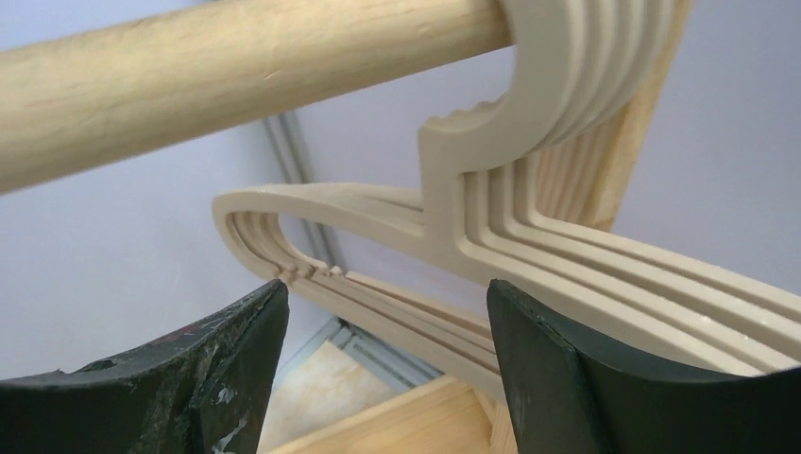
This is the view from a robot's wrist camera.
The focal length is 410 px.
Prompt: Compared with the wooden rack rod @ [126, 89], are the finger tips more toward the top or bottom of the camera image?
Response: bottom

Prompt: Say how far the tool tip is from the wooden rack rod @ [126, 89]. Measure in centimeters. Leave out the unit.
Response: 9.7

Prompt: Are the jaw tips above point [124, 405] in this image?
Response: yes

